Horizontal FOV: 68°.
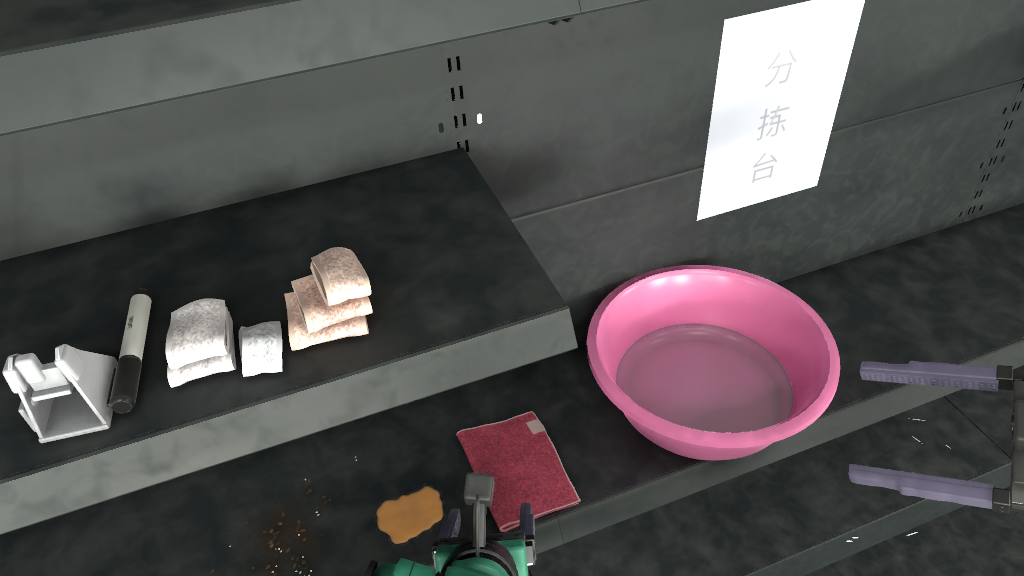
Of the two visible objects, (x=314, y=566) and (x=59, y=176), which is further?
(x=314, y=566)

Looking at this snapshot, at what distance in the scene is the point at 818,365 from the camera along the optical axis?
3.214 feet

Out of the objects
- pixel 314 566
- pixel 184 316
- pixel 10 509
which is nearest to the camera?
pixel 10 509

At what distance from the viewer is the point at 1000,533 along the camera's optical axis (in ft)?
6.379

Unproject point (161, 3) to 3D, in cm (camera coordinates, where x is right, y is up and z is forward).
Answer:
(-19.7, 16.0, 42.5)

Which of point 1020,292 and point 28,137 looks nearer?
point 28,137

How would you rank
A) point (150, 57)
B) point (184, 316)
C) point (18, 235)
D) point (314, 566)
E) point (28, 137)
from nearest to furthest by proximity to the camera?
point (150, 57) → point (184, 316) → point (28, 137) → point (18, 235) → point (314, 566)

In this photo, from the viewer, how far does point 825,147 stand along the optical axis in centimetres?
108.2

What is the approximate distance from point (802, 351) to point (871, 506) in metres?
0.487

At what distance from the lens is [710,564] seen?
49.83 inches

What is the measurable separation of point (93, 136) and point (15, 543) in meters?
0.576

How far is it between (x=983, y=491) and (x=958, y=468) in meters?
0.958

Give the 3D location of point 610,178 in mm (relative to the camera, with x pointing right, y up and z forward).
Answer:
(127, 141, 971)

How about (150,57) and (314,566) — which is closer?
(150,57)

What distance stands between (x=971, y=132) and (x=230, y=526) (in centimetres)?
122.9

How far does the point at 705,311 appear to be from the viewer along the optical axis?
1127 millimetres

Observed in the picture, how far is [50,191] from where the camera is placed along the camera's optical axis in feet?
2.370

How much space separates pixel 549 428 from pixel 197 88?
0.737m

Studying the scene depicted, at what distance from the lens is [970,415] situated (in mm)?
1464

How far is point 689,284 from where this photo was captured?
1.111 meters

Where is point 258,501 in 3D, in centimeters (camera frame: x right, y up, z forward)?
(-32.9, -27.7, 98.0)

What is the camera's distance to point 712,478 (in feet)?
3.265

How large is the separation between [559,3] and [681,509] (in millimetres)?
1088
